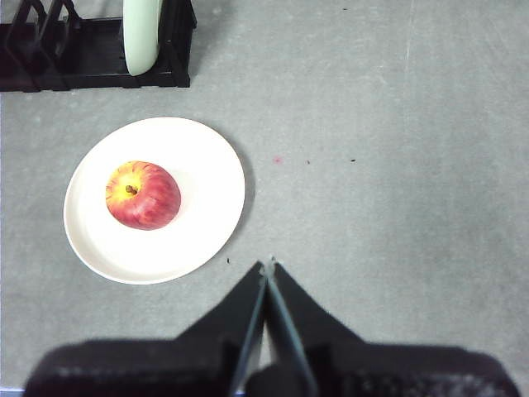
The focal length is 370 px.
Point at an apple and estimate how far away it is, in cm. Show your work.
Pixel: (144, 198)
Opposite edges: (108, 184), (178, 207)
Span in pixels = √((178 − 108)² + (207 − 184)²) = 74 px
Real span ≈ 7.3 cm
Distance from the camera = focal length × real span / span in pixels = 370 × 7.3 / 74 = 36.5 cm
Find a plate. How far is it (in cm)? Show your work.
Pixel: (129, 255)
Opposite edges: (64, 200), (243, 200)
Span in pixels = 243 − 64 = 179 px
Real span ≈ 20.0 cm
Distance from the camera = focal length × real span / span in pixels = 370 × 20.0 / 179 = 41.3 cm
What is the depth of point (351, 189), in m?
0.426
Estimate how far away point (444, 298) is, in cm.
37.3
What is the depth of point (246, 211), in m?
0.426
